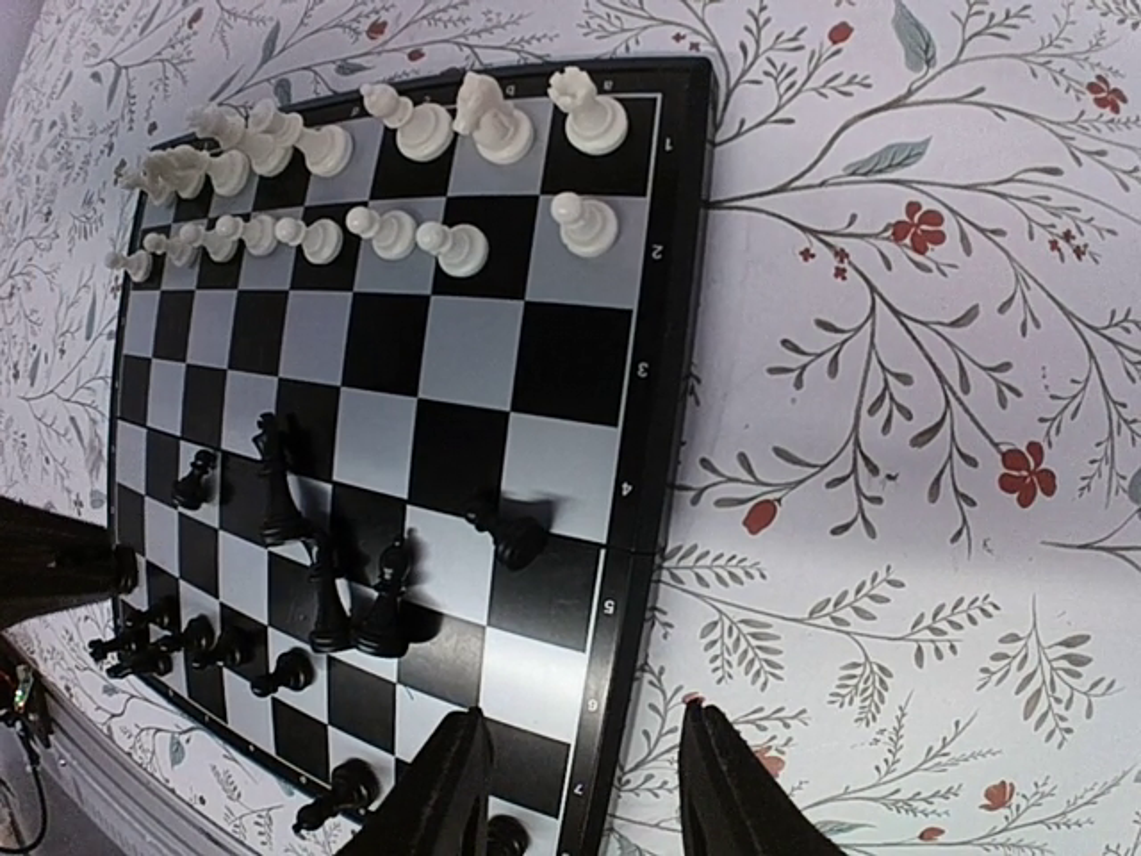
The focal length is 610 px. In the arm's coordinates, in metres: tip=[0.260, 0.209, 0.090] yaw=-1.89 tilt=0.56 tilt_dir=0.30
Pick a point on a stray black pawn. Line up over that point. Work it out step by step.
Stray black pawn: at (521, 535)
Spot straight below the gripper: (677, 603)
Offset right in the image ≈ -0.037 m
Offset up in the image ≈ 0.025 m
Image right, in the arm's axes = (cos(yaw), sin(yaw)) = (cos(-1.89), sin(-1.89)) = (-0.314, -0.949)
Image up, in the arm's axes = (-sin(yaw), cos(yaw)) = (0.949, -0.314)
Move = offset right · image right + offset up · image up = -0.037 · (-0.314, -0.949) + 0.025 · (0.949, -0.314) = (0.035, 0.027) m
Goal = tip + move = (0.260, 0.209) + (0.035, 0.027) = (0.295, 0.236) m
Length of the move = √(0.035² + 0.027²) = 0.044 m
Lined up before moving (within 0.02 m)? 0.044 ≥ 0.02, so no
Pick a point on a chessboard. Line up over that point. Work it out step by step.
Chessboard: at (525, 378)
Spot straight below the gripper: (677, 603)
Offset right in the image ≈ -0.039 m
Offset up in the image ≈ 0.066 m
Image right, in the arm's axes = (cos(yaw), sin(yaw)) = (cos(-1.89), sin(-1.89)) = (-0.314, -0.949)
Image up, in the arm's axes = (-sin(yaw), cos(yaw)) = (0.949, -0.314)
Move = offset right · image right + offset up · image up = -0.039 · (-0.314, -0.949) + 0.066 · (0.949, -0.314) = (0.075, 0.016) m
Goal = tip + move = (0.260, 0.209) + (0.075, 0.016) = (0.335, 0.225) m
Length of the move = √(0.075² + 0.016²) = 0.077 m
Lined up before moving (within 0.02 m)? 0.077 ≥ 0.02, so no
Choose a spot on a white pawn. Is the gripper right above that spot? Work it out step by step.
White pawn: at (589, 222)
Spot straight below the gripper: (677, 603)
Offset right in the image ≈ -0.016 m
Offset up in the image ≈ 0.105 m
Image right, in the arm's axes = (cos(yaw), sin(yaw)) = (cos(-1.89), sin(-1.89)) = (-0.314, -0.949)
Image up, in the arm's axes = (-sin(yaw), cos(yaw)) = (0.949, -0.314)
Move = offset right · image right + offset up · image up = -0.016 · (-0.314, -0.949) + 0.105 · (0.949, -0.314) = (0.105, -0.018) m
Goal = tip + move = (0.260, 0.209) + (0.105, -0.018) = (0.365, 0.191) m
Length of the move = √(0.105² + (-0.018)²) = 0.107 m
Lined up (within 0.02 m)? 0.107 ≥ 0.02, so no
